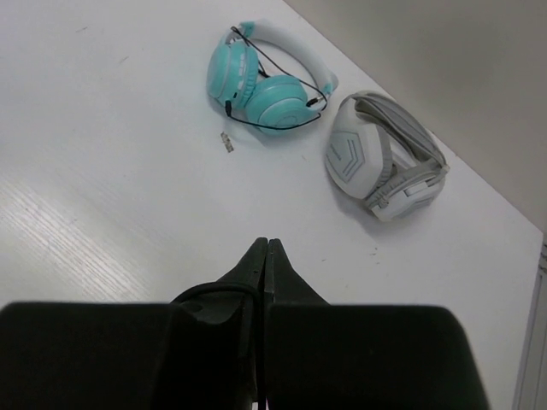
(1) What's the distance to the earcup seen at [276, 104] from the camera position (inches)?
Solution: 16.7 inches
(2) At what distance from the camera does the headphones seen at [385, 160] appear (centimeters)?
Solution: 42.1 centimeters
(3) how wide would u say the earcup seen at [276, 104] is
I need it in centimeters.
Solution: 8.4 centimeters
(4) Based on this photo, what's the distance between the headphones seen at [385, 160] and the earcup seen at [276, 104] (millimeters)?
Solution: 153 millimeters
